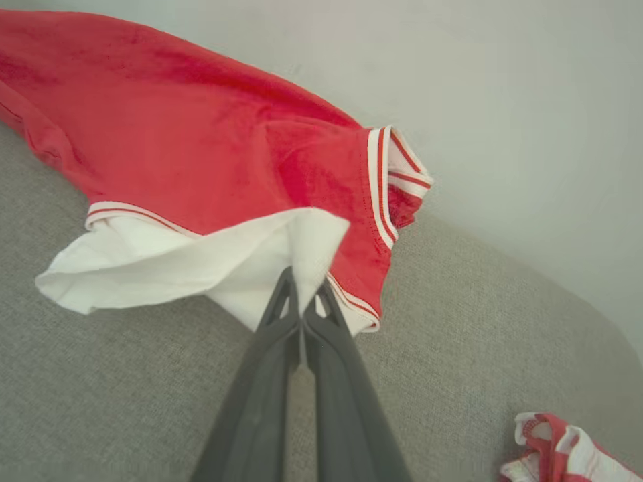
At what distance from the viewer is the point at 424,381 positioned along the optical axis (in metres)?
0.204

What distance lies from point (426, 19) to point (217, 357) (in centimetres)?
38.1

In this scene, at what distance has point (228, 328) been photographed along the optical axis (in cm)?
18.3

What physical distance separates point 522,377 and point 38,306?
312 millimetres

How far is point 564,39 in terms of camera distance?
32.1 centimetres

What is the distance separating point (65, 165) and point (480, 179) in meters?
0.432

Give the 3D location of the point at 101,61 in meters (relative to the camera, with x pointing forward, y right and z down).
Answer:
(0.268, -0.179, -0.146)

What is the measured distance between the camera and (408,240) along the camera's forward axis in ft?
0.952

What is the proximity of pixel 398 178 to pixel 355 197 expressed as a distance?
0.038m

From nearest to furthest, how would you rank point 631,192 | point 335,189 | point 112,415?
point 112,415 < point 335,189 < point 631,192

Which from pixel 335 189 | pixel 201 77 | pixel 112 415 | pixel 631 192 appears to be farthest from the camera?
pixel 631 192

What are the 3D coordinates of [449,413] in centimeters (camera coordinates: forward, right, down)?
(19.7, 8.0, 10.7)

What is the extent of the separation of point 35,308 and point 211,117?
7.15 inches

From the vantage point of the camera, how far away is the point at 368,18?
0.374m

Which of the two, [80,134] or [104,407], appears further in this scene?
[80,134]

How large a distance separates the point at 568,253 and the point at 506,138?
0.607ft

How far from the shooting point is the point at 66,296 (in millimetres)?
127

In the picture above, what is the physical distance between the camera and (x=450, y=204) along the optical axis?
46.7cm

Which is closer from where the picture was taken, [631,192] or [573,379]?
[573,379]

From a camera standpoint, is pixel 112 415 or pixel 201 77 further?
pixel 201 77

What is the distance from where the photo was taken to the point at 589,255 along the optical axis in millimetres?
430

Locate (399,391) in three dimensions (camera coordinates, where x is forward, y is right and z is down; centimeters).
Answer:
(19.4, 4.8, 9.2)

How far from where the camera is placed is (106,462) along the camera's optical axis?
13.2 cm
